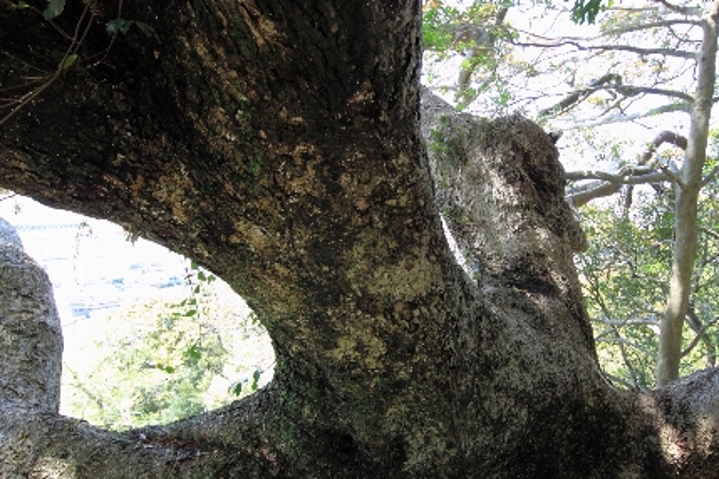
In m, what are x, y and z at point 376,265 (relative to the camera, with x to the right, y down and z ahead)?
(0.04, 0.06, 1.55)

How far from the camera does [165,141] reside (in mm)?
1441

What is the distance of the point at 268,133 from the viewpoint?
1.30 meters

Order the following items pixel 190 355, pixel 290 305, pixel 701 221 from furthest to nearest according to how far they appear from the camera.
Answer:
1. pixel 701 221
2. pixel 190 355
3. pixel 290 305

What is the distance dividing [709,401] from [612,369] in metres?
8.81

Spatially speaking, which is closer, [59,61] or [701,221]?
[59,61]

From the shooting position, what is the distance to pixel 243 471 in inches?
73.0

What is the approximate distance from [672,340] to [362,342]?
4.16 meters

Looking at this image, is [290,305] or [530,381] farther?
[530,381]

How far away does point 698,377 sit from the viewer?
265 cm

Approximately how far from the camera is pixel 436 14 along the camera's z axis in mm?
5488

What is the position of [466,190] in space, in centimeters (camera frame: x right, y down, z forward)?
(56, -26, 328)

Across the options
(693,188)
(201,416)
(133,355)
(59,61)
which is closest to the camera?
(59,61)

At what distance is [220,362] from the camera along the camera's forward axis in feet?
25.9

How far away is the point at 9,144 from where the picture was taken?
140 cm

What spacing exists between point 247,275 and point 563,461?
1636 mm

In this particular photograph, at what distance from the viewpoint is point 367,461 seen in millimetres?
1869

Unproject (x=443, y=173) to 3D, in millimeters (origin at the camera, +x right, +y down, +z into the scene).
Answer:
(451, -353, 3401)

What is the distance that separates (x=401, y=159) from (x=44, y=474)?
126 centimetres

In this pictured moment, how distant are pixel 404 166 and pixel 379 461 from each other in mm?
929

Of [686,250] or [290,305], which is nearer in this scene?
[290,305]

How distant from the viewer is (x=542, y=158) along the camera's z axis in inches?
127

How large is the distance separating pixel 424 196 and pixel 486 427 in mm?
899
